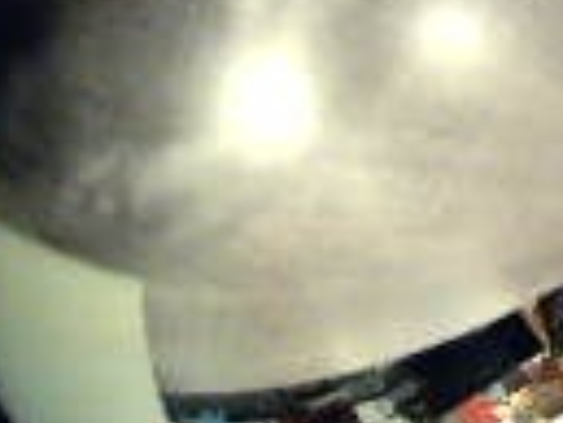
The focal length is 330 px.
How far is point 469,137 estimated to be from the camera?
0.324 feet

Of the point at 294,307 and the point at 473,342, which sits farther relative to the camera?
the point at 473,342

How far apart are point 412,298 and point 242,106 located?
0.155 m

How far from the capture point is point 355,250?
141 millimetres

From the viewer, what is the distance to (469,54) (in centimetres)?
7.3

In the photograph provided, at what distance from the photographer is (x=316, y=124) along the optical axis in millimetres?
91

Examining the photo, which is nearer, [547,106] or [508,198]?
[547,106]

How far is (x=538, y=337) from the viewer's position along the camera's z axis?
177.9 cm

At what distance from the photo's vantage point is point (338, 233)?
13.0 centimetres

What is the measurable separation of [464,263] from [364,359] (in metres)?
0.132

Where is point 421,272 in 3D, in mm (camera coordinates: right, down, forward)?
(67, 34, 169)

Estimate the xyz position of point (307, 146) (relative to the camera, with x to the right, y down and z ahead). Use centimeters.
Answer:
(0.7, -1.8, 9.6)

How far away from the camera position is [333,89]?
0.082m

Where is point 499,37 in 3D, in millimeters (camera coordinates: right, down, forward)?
(56, -47, 68)

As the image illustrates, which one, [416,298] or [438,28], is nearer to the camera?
[438,28]

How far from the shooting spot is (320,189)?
11.0 cm

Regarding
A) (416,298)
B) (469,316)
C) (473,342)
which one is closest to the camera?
(416,298)

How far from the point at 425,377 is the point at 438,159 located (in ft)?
7.861

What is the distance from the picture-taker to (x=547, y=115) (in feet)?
0.308

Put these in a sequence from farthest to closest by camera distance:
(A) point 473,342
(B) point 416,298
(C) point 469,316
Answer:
(A) point 473,342 > (C) point 469,316 > (B) point 416,298

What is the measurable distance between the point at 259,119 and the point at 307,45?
0.92 inches

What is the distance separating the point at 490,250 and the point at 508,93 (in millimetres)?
118
